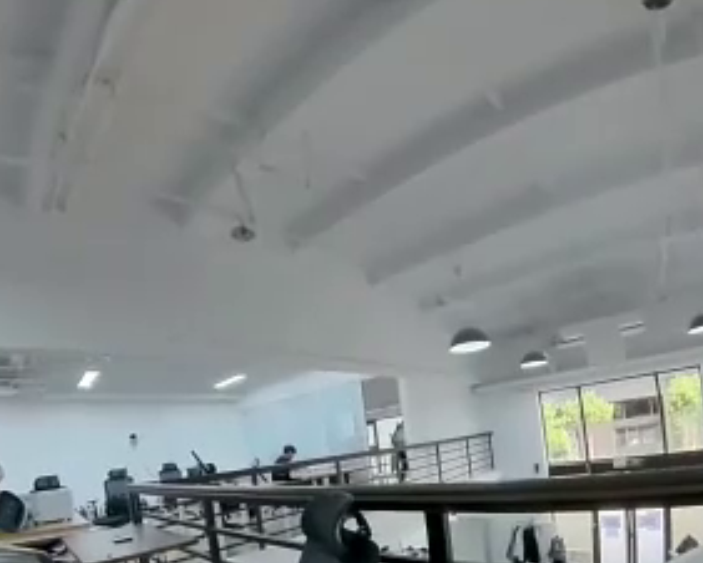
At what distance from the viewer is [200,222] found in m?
4.128

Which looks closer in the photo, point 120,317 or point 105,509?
point 120,317

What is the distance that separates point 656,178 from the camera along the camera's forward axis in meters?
3.672

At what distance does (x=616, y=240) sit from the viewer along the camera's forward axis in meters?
4.862

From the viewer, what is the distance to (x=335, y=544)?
2.505 feet

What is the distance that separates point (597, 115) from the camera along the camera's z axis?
3308mm

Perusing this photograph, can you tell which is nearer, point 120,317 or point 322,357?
point 120,317

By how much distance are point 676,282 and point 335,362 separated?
582.6cm

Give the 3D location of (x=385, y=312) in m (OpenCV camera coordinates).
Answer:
(0.529, 0.477, 6.037)

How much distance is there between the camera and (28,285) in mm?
2826

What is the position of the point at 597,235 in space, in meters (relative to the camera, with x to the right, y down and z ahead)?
(3.415, -0.848, 5.019)

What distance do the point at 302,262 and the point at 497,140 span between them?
274.3 centimetres

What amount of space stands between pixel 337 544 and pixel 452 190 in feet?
13.893

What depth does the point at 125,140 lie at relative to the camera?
9.970 feet

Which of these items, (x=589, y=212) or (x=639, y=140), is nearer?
(x=639, y=140)

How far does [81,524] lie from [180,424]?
3977 mm

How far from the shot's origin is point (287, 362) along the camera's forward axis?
466.1 centimetres

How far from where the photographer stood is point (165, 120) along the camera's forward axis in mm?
3009

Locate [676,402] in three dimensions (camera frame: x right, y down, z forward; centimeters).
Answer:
(593.2, 170.4, 534.0)

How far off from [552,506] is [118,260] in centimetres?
397.7

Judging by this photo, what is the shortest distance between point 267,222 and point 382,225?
140.8cm
